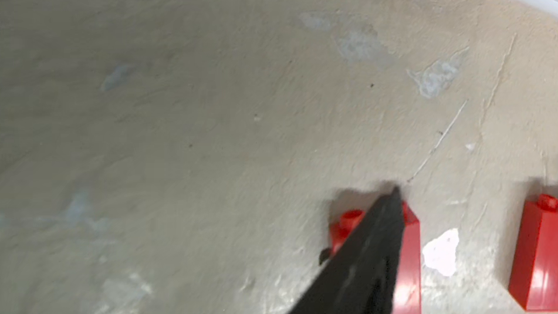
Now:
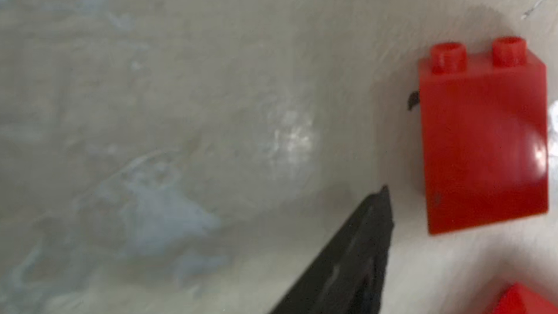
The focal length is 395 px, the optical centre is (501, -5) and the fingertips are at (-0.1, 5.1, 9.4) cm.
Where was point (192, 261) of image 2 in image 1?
out of view
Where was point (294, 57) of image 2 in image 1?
[235, 235]
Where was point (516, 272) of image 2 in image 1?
out of view
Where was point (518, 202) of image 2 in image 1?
out of view
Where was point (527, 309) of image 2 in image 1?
out of view
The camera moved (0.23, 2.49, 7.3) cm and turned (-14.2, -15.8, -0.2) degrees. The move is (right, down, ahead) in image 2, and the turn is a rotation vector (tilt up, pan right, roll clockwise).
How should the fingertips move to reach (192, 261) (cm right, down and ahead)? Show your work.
In image 1: out of view, so can't triangulate
Depth by eye: about 10.1 cm
Right of the camera: about -7.9 cm
Down from the camera: about 6.4 cm
Offset = (right, down, depth) - fingertips = (-7.9, 6.4, 10.1) - (-0.1, 5.1, 9.4) = (-7.8, 1.3, 0.7) cm
Between the fingers? no
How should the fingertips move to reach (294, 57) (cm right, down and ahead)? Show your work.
In image 1: (235, 235)
Lens distortion: small
Without the rotation = (235, 235) rotated by (14.2, 15.8, 0.2) degrees = (388, 96)
Parallax in x = 388 - 294 = 94 px
Pixels from centre = 388 - 501 = -113 px
Depth = (focal length * move right - pixels from centre * move ahead) / parallax = (395 * 0.23 - (-113) * 7.3) / 94 = (90.85 - (-824.9)) / 94 = 915.75 / 94 = 9.7 cm
Right of the camera = (x - centre x) * depth / focal length = (294 - 501) * 9.7 / 395 = -5.1 cm
Down from the camera = (y - centre y) * depth / focal length = (57 - (-5)) * 9.7 / 395 = 1.5 cm
Offset = (right, down, depth) - fingertips = (-5.1, 1.5, 9.7) - (-0.1, 5.1, 9.4) = (-5.0, -3.6, 0.3) cm
Between the fingers? no
